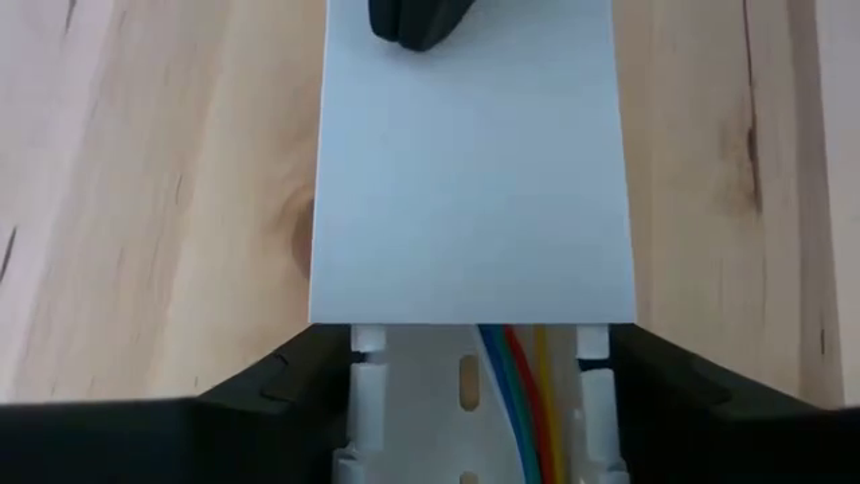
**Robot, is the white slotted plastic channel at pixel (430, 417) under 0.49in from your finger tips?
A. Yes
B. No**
B.

